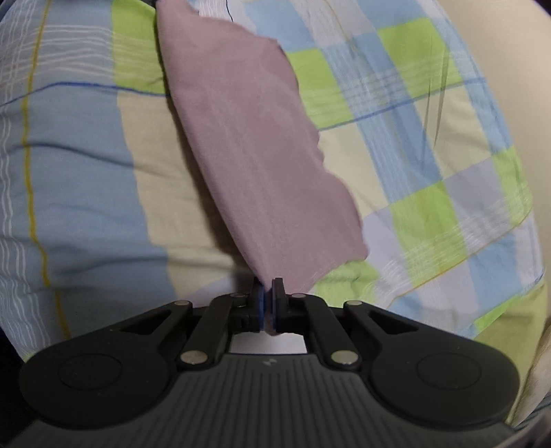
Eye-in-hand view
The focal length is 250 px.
Of point <290, 369> and point <179, 104>, the more remote from the camera is point <179, 104>.
Between point <290, 369> and point <107, 47>, the distance is 25.6 cm.
The picture puts point <246, 366> at a depth of 5.5 cm.
Along the camera's viewing axis, point <126, 58> is 16.3 cm out.
As far as I can tell, point <107, 47> is 15.3 cm from the camera.
The camera sees point <156, 350> at a depth of 5.7 cm.
In this image, the depth of point <119, 110> is roughly 15.2 cm.
As the crow flies, point <179, 104> to point <156, 350> is 16.8 cm.
